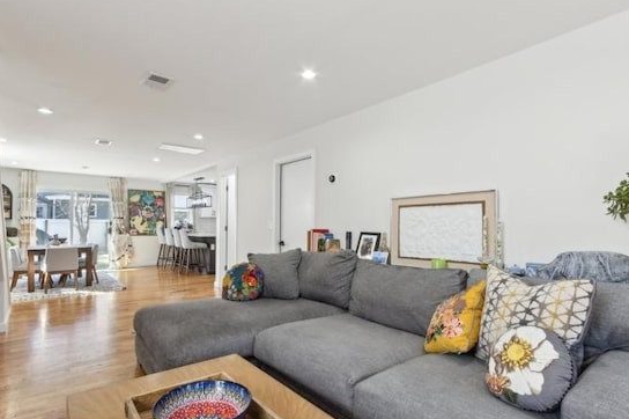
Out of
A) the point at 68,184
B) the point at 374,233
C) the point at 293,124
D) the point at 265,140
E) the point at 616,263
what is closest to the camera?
the point at 616,263

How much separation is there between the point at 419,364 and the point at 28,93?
3979 millimetres

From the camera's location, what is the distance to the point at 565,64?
220 cm

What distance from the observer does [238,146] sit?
5.26m

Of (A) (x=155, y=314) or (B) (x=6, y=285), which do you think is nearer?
(A) (x=155, y=314)

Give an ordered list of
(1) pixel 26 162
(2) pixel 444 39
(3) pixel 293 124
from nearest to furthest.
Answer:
1. (2) pixel 444 39
2. (3) pixel 293 124
3. (1) pixel 26 162

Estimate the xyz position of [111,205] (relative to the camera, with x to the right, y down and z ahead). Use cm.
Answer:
(-510, -9, 885)

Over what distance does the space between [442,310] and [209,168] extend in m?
6.30

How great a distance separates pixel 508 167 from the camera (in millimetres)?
2441

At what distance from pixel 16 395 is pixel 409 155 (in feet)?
11.2

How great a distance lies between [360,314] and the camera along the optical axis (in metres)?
2.53

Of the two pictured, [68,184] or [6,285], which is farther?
[68,184]

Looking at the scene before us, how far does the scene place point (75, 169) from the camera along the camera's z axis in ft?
25.6

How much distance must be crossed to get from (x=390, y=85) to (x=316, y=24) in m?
1.07

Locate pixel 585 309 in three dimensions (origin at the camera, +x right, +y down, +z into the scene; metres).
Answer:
(1.07, 0.40, 1.38)

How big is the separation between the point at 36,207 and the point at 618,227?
393 inches

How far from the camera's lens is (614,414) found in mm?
1024

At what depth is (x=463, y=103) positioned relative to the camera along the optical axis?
2.73 m

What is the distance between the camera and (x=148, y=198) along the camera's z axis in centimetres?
952

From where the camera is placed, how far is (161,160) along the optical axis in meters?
6.52

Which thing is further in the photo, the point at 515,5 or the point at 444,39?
the point at 444,39

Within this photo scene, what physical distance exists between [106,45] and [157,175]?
21.8ft

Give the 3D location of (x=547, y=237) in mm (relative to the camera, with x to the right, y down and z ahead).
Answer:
(1467, 181, 2221)
